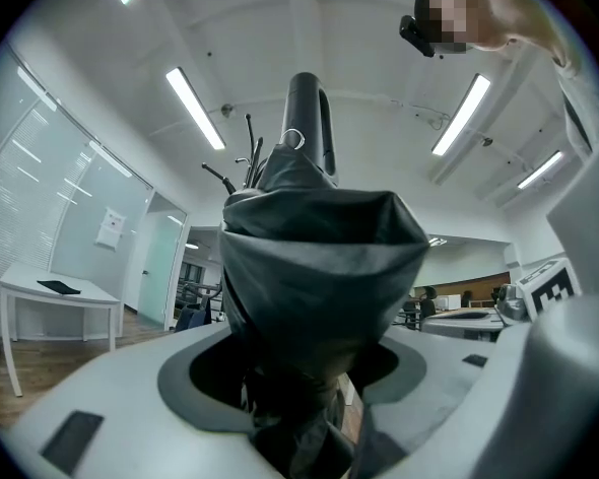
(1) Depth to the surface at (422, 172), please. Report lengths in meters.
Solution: Its depth is about 3.037 meters.
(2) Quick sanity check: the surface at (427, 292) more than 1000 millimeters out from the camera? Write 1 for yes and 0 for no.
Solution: 1
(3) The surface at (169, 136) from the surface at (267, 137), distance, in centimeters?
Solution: Roughly 202.3 centimeters in a straight line.
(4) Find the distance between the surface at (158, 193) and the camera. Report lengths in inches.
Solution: It's roughly 86.2 inches from the lens.
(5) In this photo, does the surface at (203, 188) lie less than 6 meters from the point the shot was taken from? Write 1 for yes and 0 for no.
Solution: 1
